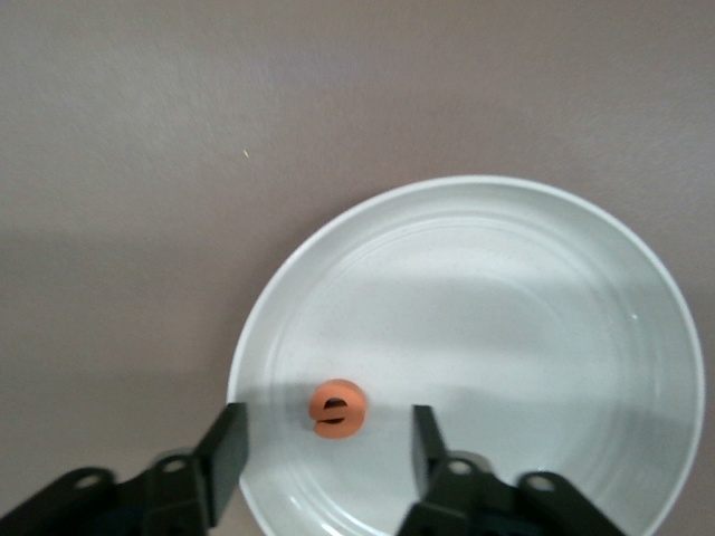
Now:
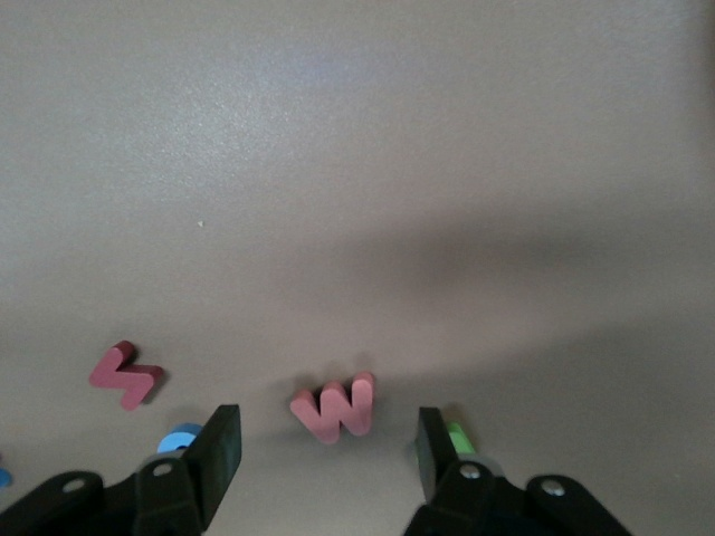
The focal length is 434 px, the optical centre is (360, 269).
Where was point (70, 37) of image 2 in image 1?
out of view
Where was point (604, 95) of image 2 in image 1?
[133, 369]
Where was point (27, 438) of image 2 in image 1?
out of view
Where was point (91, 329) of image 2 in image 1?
out of view
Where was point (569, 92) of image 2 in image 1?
[108, 357]
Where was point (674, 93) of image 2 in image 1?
[182, 385]
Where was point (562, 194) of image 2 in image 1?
[88, 428]
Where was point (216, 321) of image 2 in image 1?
out of view
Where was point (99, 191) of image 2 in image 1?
out of view
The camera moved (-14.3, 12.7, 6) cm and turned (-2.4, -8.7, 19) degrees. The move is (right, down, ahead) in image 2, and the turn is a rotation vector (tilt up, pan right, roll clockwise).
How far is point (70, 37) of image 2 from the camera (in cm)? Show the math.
Same point in image 1: out of view, so can't triangulate
Depth ≈ 16.7 cm
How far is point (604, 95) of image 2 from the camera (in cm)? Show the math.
Same point in image 1: (133, 369)
Lens distortion: small
With the camera's turn undone = (133, 369) rotated by (2.4, 8.7, -19) degrees = (250, 398)
Shift in x = 250 − 604 = -354 px
Pixels from centre = 250 − 360 = -110 px
Depth = (focal length × move right − pixels from centre × move ahead) ÷ shift = (434 × (-14.3) − (-110) × 6) ÷ (-354) = (-6206.2 − (-660)) ÷ (-354) = -5546.2 ÷ (-354) = 15.7 cm
